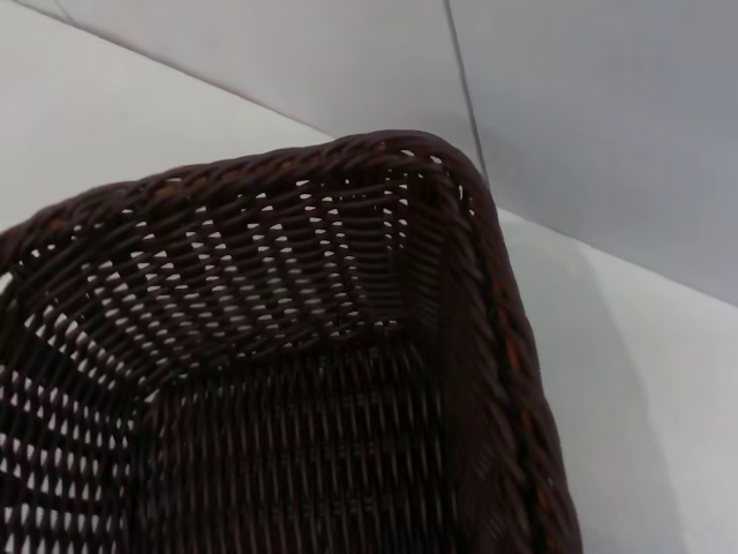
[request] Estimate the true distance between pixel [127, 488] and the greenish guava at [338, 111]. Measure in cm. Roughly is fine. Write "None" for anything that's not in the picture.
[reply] None
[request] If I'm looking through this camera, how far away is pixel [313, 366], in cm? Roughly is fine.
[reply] 32
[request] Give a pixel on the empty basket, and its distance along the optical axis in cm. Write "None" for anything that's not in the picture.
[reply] [288, 381], 32 centimetres
